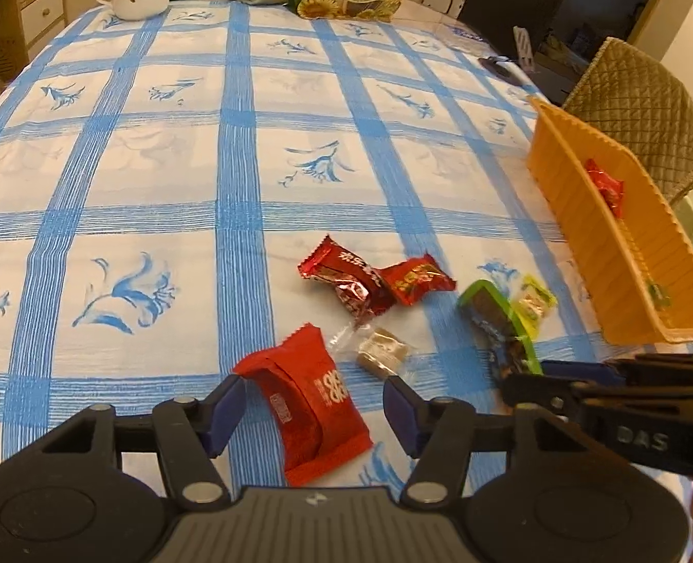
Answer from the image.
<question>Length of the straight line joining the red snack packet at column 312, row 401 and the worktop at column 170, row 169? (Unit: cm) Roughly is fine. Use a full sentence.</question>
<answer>In the real scene, the red snack packet at column 312, row 401 and the worktop at column 170, row 169 are separated by 18 cm, point to point.</answer>
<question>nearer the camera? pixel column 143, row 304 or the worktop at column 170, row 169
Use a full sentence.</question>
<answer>Of the two, pixel column 143, row 304 and the worktop at column 170, row 169, the one nearest the camera is pixel column 143, row 304.</answer>
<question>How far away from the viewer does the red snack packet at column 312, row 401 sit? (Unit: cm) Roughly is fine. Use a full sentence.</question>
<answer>The red snack packet at column 312, row 401 has a depth from the camera of 15 cm.</answer>
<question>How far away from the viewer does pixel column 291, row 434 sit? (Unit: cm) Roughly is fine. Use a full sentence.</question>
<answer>Seen from the camera, pixel column 291, row 434 lies at a depth of 16 cm.</answer>
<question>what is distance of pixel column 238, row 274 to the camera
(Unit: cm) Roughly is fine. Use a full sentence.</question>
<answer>The range from the camera to pixel column 238, row 274 is 21 cm.</answer>
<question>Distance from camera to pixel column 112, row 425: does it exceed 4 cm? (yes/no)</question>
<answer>yes</answer>
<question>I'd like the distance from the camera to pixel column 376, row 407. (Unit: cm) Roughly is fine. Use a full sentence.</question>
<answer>From where the picture was taken, pixel column 376, row 407 is about 19 cm away.</answer>
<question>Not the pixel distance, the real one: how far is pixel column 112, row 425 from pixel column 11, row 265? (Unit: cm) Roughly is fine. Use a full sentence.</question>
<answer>Measured point to point, pixel column 112, row 425 and pixel column 11, row 265 are 18 cm apart.</answer>
